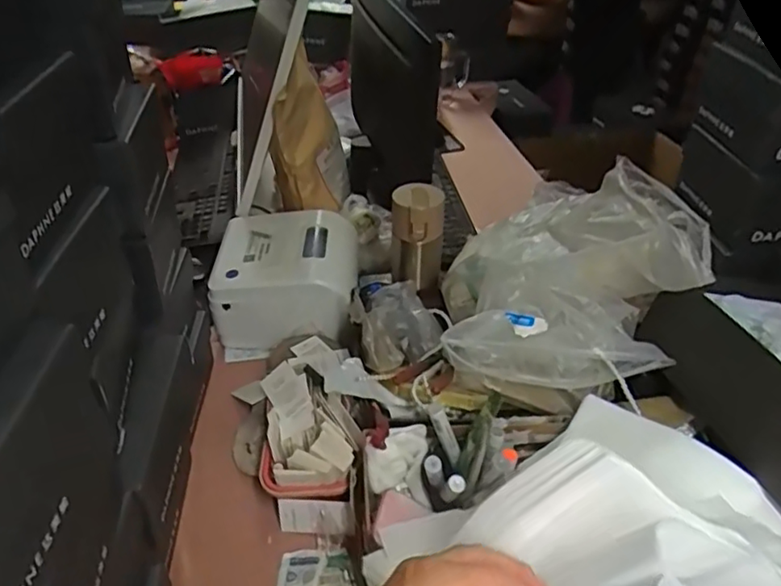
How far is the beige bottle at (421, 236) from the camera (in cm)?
77.2
